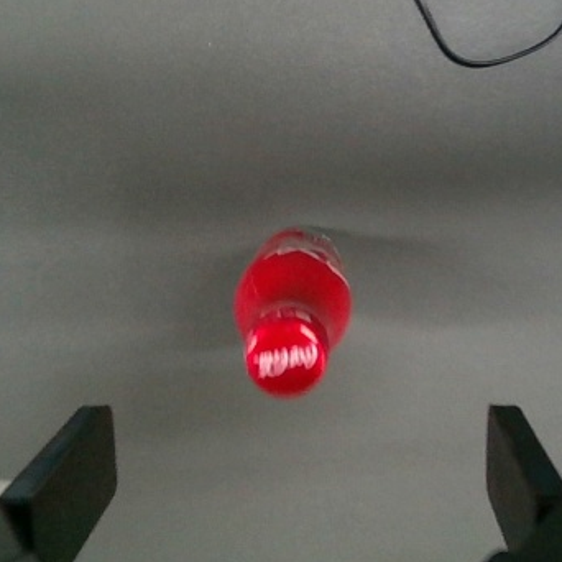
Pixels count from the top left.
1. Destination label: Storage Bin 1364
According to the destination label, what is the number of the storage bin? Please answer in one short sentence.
The storage bin number is 1364.
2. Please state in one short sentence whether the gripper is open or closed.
The gripper is open.
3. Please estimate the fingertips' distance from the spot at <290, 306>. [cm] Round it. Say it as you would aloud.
Eight centimetres.
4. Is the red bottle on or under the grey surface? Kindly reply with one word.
On
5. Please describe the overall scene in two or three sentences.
A red bottle with a red cap bearing white lettering is on a plain grey surface. Two dark gripper jaws are visible at the lower left and lower right, spread apart. A thin black cable curves across the upper right corner.
